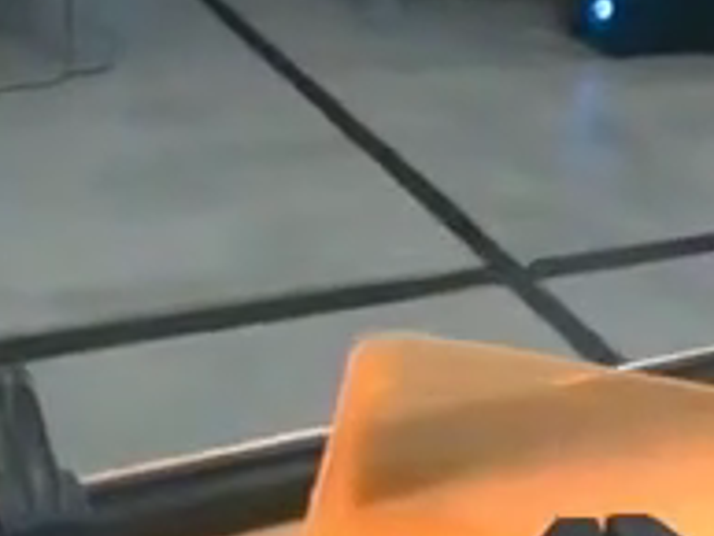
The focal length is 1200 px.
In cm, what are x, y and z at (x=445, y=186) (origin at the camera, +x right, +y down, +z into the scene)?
(21.0, -18.1, 275.4)

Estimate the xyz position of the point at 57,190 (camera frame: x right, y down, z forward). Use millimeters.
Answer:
(-593, -151, 2533)

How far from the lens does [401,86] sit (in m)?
3.29

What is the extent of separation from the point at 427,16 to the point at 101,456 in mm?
2391

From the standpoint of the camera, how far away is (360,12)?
3.80 m

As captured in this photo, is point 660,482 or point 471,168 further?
point 471,168

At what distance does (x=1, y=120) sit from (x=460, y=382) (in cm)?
256.4

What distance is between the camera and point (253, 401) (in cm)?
194.6

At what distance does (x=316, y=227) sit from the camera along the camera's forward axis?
251.5cm

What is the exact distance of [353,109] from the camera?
3092 millimetres

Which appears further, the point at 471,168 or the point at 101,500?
the point at 471,168

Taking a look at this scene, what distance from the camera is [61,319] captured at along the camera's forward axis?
82.70 inches

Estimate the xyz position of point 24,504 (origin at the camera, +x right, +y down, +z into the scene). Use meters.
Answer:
(-0.097, 0.070, 0.362)

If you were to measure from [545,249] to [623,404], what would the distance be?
218.9 cm

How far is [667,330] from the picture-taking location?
2295 mm

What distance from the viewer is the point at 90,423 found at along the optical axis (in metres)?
1.85

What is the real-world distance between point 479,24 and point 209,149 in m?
1.37

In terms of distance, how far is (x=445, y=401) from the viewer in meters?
0.39

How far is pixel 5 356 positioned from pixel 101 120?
3.231 ft

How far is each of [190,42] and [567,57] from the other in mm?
1123
